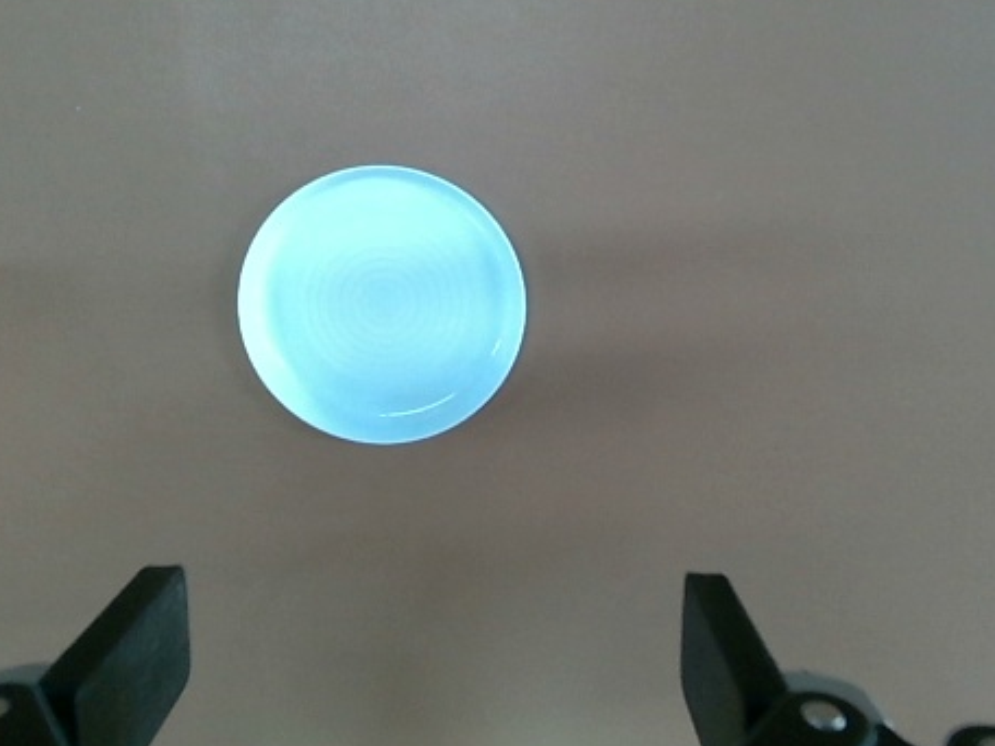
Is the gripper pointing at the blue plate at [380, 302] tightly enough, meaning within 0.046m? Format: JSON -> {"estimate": false}
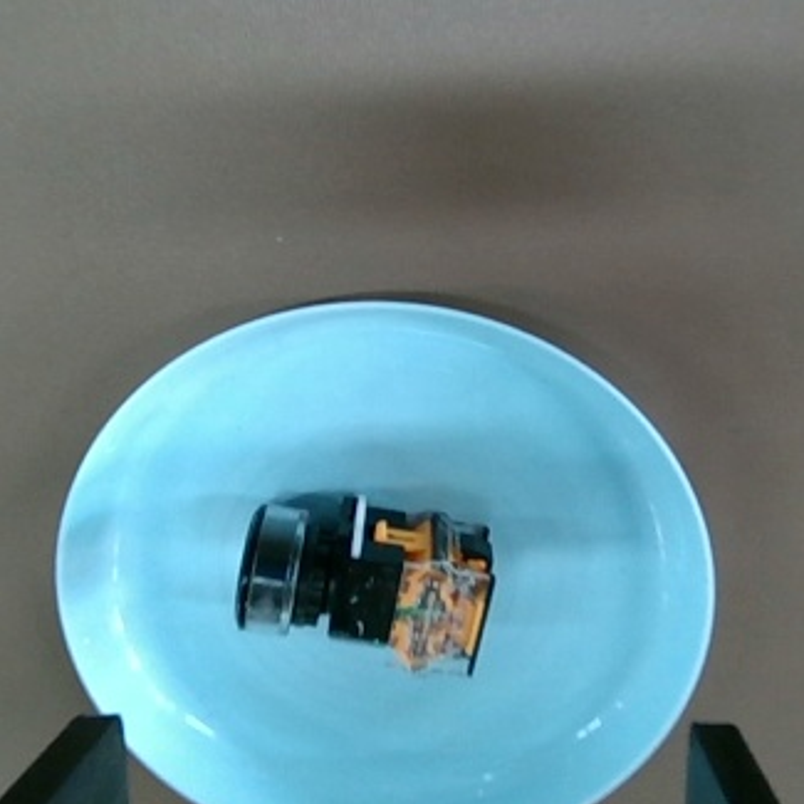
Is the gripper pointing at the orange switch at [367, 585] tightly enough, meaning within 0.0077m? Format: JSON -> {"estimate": false}
